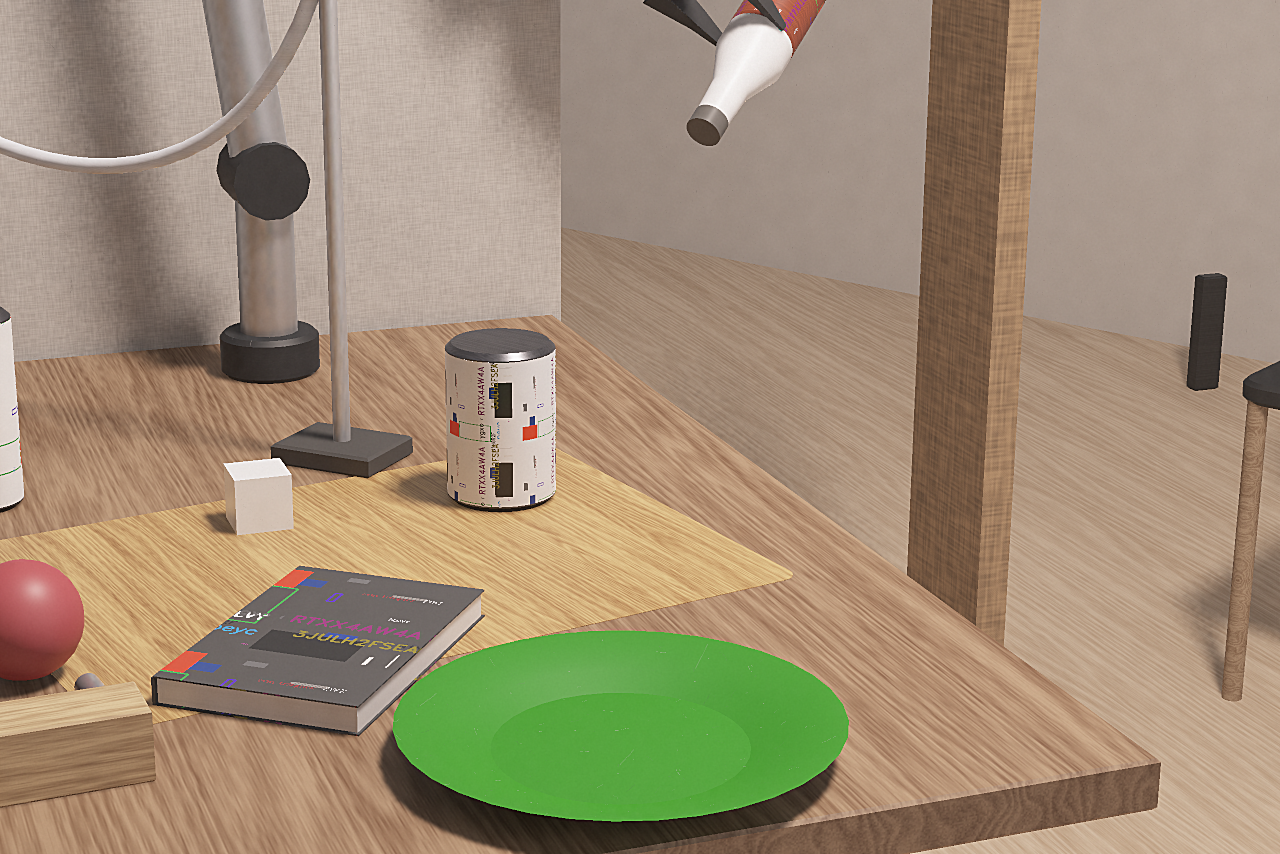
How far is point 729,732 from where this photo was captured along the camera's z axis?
122.1 cm

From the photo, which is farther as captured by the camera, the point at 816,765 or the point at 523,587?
the point at 523,587

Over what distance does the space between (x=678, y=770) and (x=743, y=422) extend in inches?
130.34

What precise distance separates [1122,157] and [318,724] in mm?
4056

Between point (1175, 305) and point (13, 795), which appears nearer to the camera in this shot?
point (13, 795)

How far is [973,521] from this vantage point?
2.849 metres

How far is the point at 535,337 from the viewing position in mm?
1568

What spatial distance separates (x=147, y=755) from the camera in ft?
3.818

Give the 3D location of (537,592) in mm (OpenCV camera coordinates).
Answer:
(-63, 101, 1421)

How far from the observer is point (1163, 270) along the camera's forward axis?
5028 mm

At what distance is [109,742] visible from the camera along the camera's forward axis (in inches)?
45.41

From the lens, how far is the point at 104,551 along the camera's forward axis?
4.866 feet

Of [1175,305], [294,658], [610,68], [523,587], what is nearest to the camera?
[294,658]

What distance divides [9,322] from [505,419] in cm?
33.2

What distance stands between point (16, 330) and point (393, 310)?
0.318m

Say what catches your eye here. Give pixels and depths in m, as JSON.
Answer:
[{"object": "bottle", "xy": [749, 62], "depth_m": 1.919}, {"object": "ball", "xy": [37, 619], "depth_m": 1.255}]

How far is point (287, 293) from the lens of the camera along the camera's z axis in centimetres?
185.0

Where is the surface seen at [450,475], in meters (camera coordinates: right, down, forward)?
(-0.128, 0.033, 1.571)
